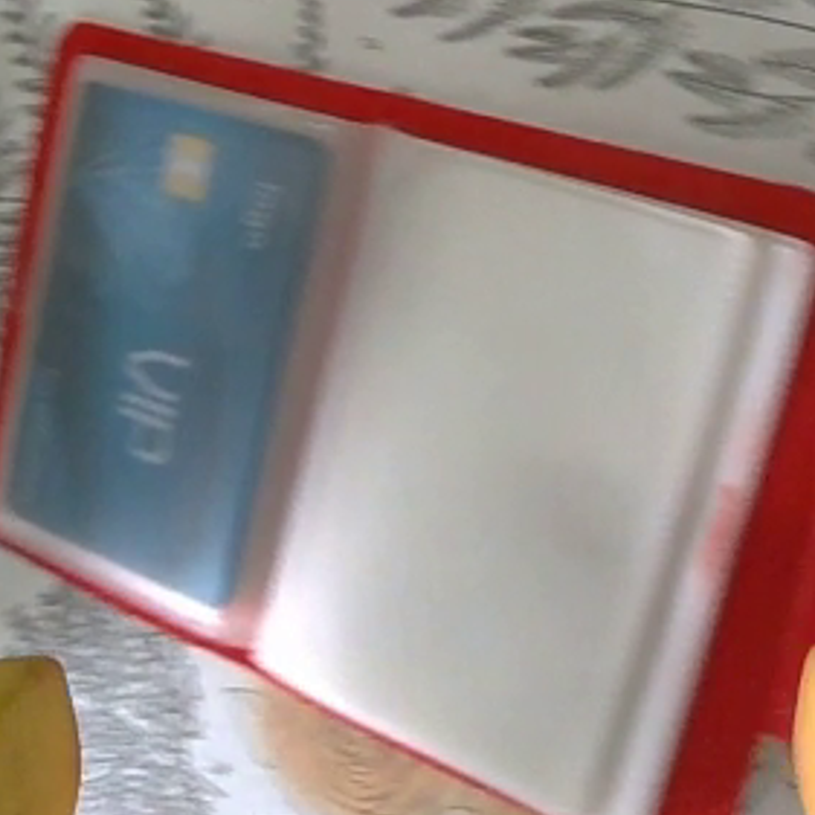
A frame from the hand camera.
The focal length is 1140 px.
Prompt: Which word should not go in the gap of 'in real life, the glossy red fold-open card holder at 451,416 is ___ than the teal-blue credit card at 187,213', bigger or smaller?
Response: smaller

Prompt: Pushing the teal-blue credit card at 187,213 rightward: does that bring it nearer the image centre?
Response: yes

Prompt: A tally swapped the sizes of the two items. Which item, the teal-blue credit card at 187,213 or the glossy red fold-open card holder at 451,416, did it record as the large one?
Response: the teal-blue credit card

